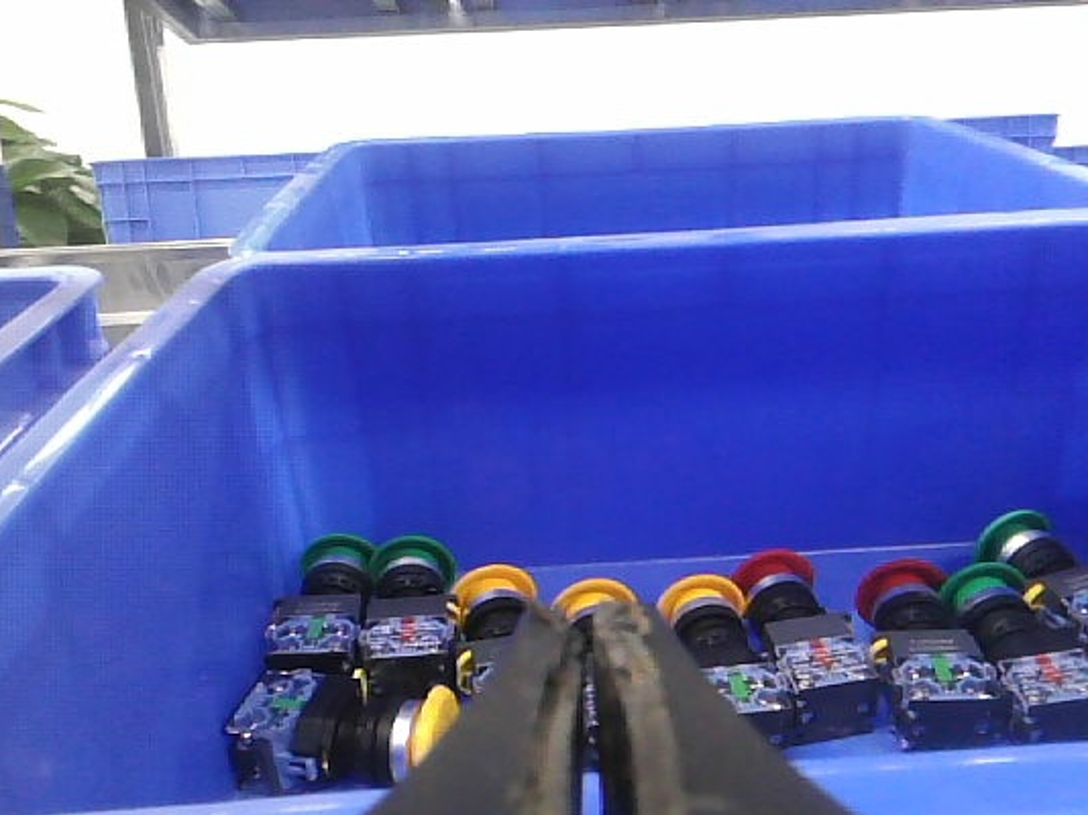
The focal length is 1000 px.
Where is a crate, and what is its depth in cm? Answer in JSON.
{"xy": [494, 188], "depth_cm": 69.6}
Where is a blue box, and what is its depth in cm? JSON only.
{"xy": [653, 408], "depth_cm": 44.8}
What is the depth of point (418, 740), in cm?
34.3
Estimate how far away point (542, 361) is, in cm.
43.5
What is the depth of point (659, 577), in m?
0.472
